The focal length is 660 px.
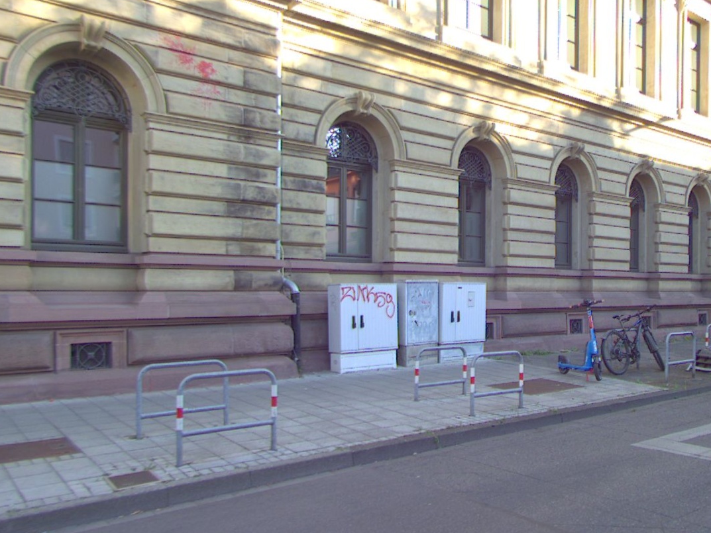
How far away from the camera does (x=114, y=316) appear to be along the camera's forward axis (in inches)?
343

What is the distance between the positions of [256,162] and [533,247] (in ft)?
21.9

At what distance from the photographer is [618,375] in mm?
10209

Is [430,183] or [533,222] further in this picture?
[533,222]

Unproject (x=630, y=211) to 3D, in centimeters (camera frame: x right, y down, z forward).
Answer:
(695, -134, 1599)

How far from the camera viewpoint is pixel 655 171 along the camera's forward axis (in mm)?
16766

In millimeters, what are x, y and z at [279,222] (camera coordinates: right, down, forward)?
(-1124, -634, 10219)

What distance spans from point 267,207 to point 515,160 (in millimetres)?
6018

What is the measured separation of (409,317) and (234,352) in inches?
123

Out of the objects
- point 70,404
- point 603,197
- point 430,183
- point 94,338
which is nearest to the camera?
point 70,404

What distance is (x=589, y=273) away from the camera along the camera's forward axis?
15308 millimetres

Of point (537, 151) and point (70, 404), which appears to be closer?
point (70, 404)

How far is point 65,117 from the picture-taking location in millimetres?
9171

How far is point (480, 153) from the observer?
13.7 metres

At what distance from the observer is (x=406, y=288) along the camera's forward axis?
11.2 meters

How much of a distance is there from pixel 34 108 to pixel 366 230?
5641 millimetres

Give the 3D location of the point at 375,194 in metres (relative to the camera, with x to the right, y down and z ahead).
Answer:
(0.39, -1.29, 12.25)

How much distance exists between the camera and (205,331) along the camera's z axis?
9.38m

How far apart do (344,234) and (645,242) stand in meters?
9.61

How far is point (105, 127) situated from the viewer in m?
9.47

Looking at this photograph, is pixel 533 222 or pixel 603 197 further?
pixel 603 197

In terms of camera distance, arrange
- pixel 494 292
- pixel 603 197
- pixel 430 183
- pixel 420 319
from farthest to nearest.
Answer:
pixel 603 197 > pixel 494 292 > pixel 430 183 > pixel 420 319

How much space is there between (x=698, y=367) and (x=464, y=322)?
405 centimetres
